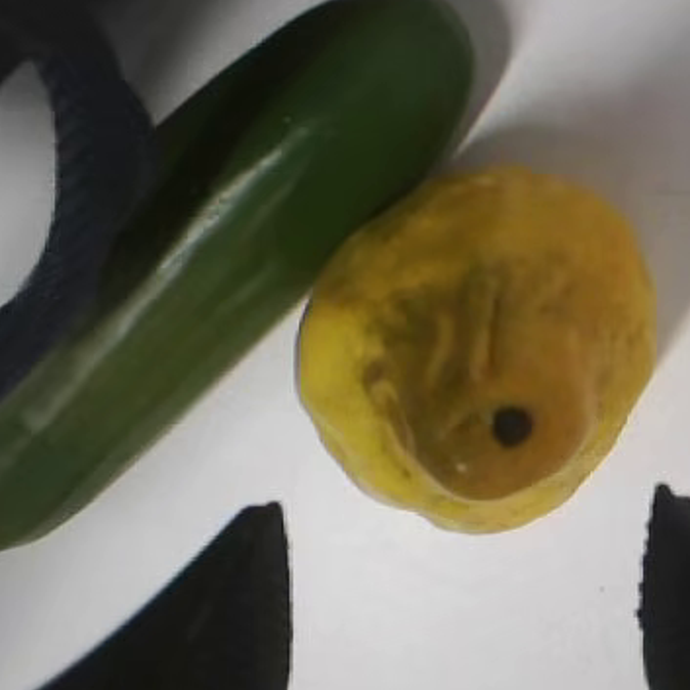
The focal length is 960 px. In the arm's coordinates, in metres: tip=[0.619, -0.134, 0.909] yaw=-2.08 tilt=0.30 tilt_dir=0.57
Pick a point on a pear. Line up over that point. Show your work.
Pear: pixel (481, 343)
Spot straight below the gripper: (516, 454)
Gap right in the image ≈ -0.008 m
Gap up in the image ≈ 0.016 m
Image right, in the arm's axes = (cos(yaw), sin(yaw)) = (cos(-2.08), sin(-2.08)) = (-0.487, -0.873)
Image up, in the arm's axes = (-sin(yaw), cos(yaw)) = (0.873, -0.487)
Move = gap right × image right + gap up × image up = -0.008 × (-0.487, -0.873) + 0.016 × (0.873, -0.487) = (0.018, -0.001) m
Goal = tip + move = (0.619, -0.134) + (0.018, -0.001) = (0.637, -0.135) m
Length of the move = √(0.018² + (-0.001)²) = 0.018 m
Lined up before moving (within 0.02 m)? 0.018 < 0.02, so yes
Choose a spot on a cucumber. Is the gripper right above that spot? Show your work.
Cucumber: pixel (204, 257)
Spot straight below the gripper: (516, 454)
Gap right in the image ≈ -0.070 m
Gap up in the image ≈ 0.024 m
Image right, in the arm's axes = (cos(yaw), sin(yaw)) = (cos(-2.08), sin(-2.08)) = (-0.487, -0.873)
Image up, in the arm's axes = (-sin(yaw), cos(yaw)) = (0.873, -0.487)
Move = gap right × image right + gap up × image up = -0.070 × (-0.487, -0.873) + 0.024 × (0.873, -0.487) = (0.055, 0.049) m
Goal = tip + move = (0.619, -0.134) + (0.055, 0.049) = (0.674, -0.085) m
Length of the move = √(0.055² + 0.049²) = 0.074 m
Lined up (within 0.02 m)? 0.074 ≥ 0.02, so no
